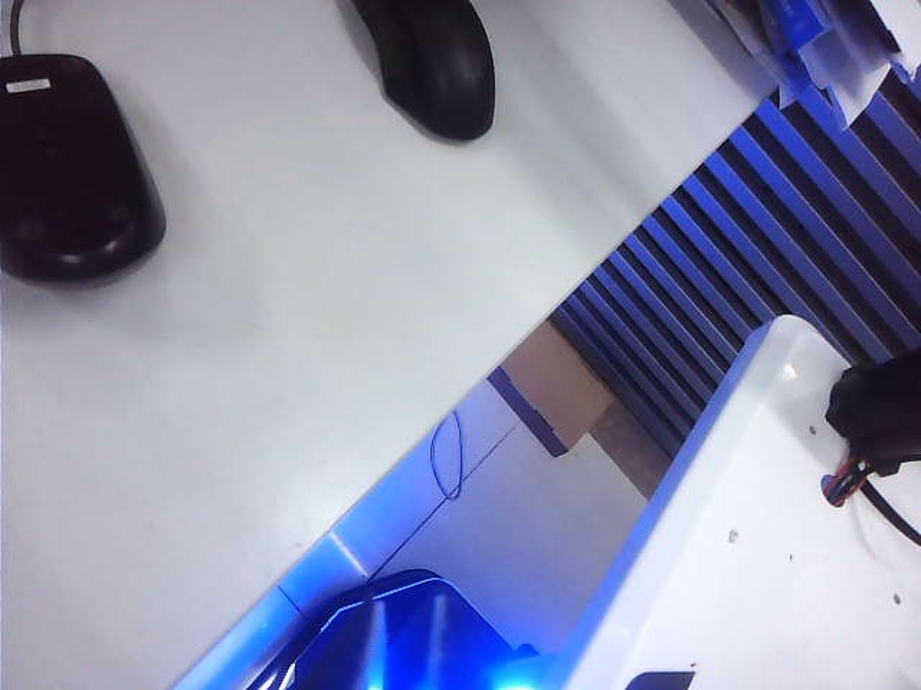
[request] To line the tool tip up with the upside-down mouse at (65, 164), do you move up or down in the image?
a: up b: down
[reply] a
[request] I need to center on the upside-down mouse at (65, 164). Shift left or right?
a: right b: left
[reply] b
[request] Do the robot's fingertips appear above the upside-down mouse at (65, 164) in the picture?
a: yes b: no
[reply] b
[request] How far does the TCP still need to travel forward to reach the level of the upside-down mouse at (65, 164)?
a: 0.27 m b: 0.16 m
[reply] b
